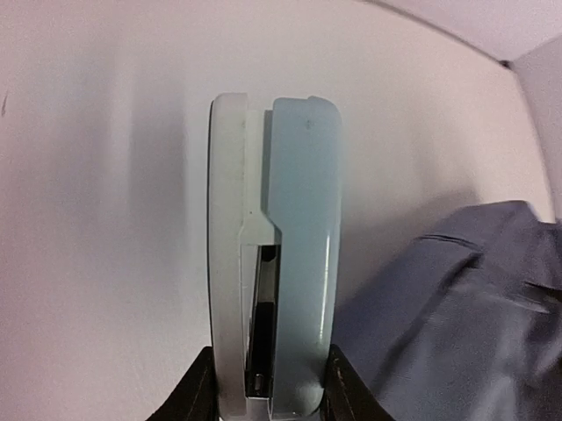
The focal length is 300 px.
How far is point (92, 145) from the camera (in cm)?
19.2
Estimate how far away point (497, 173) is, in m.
0.329
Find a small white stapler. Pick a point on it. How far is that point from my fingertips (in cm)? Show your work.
Where the fingertips would meet: at (274, 356), depth: about 9.4 cm
Small white stapler: at (274, 208), depth: about 7.5 cm
Forward = object depth - fingertip depth = 7.5 - 9.4 = -1.9 cm
Right of the fingertips: about 0.0 cm
Down from the fingertips: about -5.1 cm
Straight-line distance = sqrt(forward^2 + right^2 + down^2) = sqrt((-1.9)^2 + 0.0^2 + (-5.1)^2) = 5.4 cm
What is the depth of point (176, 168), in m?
0.209
